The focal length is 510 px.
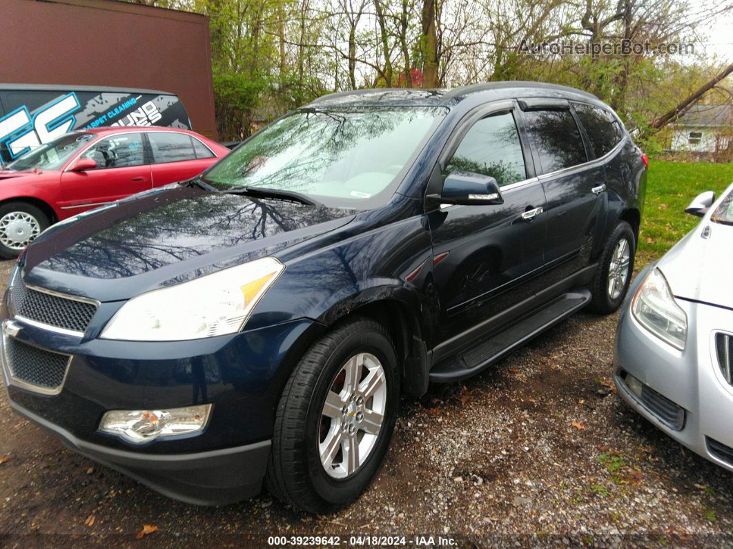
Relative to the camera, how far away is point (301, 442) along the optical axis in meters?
1.91

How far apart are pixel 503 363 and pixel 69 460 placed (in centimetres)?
266

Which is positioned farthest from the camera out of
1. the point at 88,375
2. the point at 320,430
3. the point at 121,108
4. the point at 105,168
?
the point at 121,108

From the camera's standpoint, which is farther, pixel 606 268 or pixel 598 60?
pixel 598 60

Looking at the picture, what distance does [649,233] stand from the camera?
6.95 m

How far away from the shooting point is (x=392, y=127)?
9.45 ft

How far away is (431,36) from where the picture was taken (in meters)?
14.0

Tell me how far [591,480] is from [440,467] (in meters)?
0.71

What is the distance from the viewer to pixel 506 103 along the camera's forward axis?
3.17m

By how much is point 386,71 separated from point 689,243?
13.5m

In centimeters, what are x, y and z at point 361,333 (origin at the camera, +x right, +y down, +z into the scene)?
(-2, 25, 215)

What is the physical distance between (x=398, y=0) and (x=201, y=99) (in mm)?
5830

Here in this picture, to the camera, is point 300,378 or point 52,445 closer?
point 300,378

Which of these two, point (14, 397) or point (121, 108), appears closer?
point (14, 397)

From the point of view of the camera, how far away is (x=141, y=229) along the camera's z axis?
2314mm

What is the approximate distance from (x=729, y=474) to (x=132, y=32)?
13.1m

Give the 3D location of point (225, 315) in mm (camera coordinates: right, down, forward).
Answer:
(-496, 143, 1804)

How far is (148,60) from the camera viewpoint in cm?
1203

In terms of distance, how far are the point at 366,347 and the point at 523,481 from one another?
1007 millimetres

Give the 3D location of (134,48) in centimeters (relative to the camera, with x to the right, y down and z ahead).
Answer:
(-529, -514, 1171)

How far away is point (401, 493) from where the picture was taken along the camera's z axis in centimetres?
234

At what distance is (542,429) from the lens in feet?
9.24

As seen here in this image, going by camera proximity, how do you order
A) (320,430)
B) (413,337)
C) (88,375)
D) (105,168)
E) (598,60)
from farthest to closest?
(598,60)
(105,168)
(413,337)
(320,430)
(88,375)
